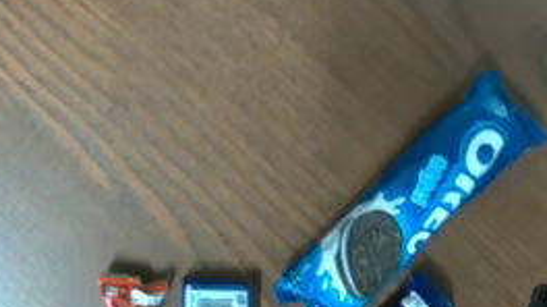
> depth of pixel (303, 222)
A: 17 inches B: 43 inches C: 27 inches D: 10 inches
A
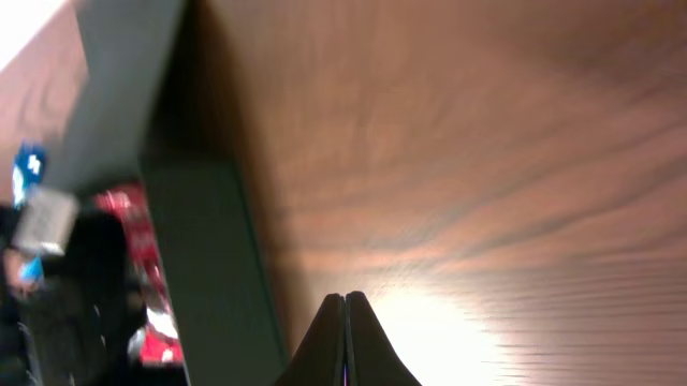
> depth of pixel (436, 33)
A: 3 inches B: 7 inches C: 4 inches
B
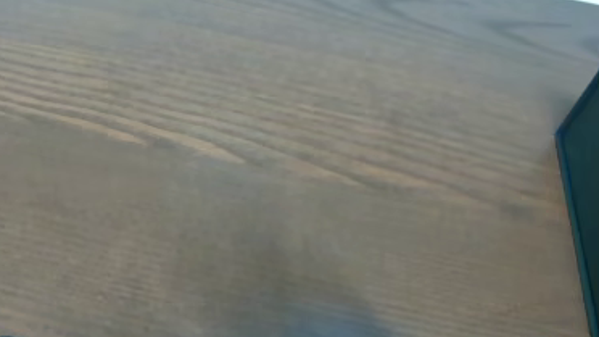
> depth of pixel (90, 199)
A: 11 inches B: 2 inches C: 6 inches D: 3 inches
A
